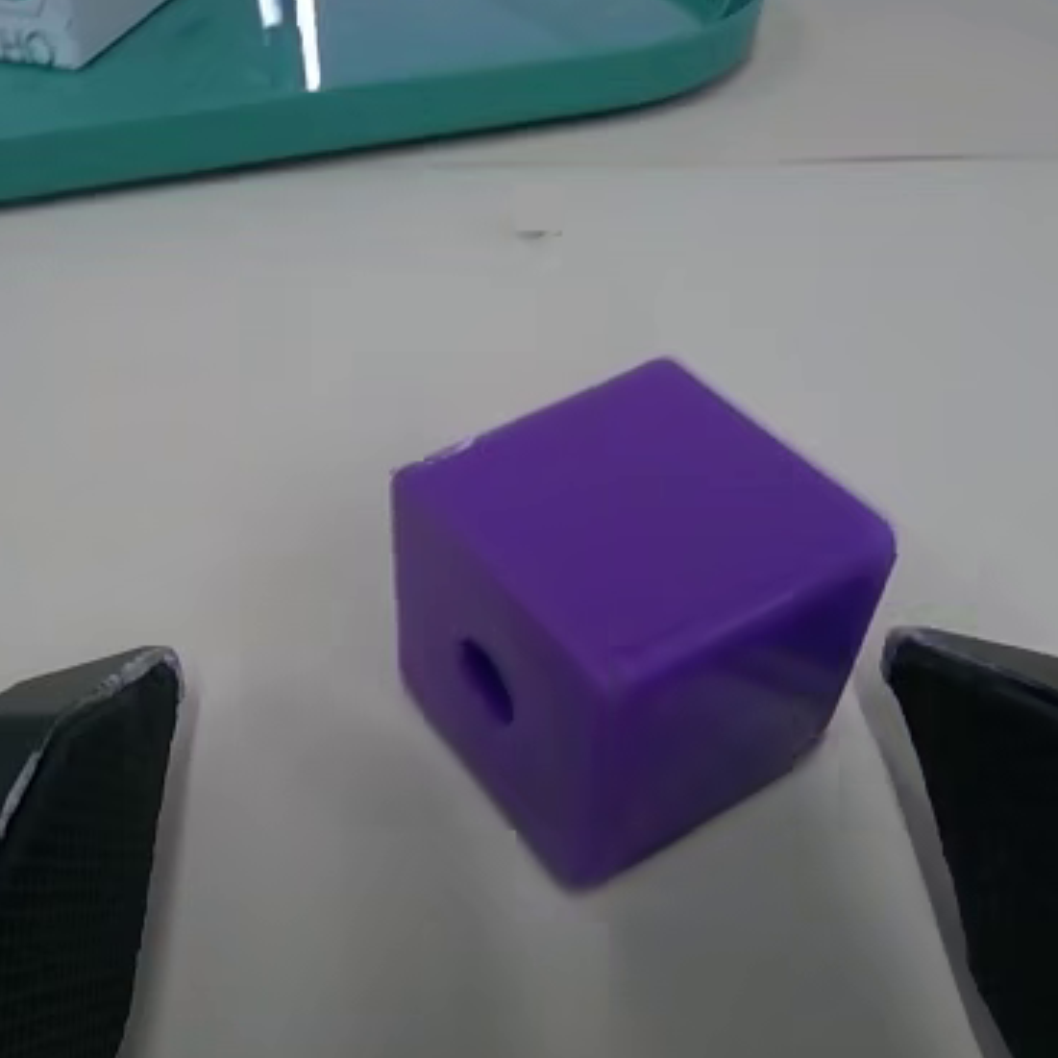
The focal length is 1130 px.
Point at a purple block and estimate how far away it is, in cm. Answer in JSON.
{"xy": [641, 615], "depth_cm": 8.3}
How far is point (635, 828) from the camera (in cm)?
9.4
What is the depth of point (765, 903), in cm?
10.0
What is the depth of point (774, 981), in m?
0.095
